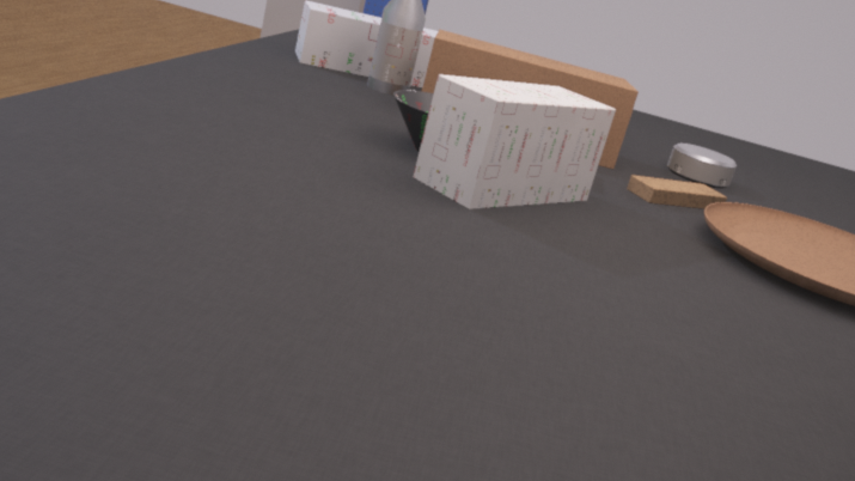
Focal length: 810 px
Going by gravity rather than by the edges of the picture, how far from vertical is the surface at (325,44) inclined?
About 0°.
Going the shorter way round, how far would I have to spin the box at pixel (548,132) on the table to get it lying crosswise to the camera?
About 42°.
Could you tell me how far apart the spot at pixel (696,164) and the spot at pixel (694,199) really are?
About 14.3cm.
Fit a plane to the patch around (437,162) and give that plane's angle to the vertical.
About 0°.
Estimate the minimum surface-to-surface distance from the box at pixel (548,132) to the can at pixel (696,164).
About 27.5cm.
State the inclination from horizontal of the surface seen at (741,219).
About 22°.
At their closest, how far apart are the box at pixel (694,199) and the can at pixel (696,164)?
About 7.7cm.
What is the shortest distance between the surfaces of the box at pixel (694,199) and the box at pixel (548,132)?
About 9.7cm.
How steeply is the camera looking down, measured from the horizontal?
About 20°.
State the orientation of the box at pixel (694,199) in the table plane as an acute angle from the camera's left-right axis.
About 23°.
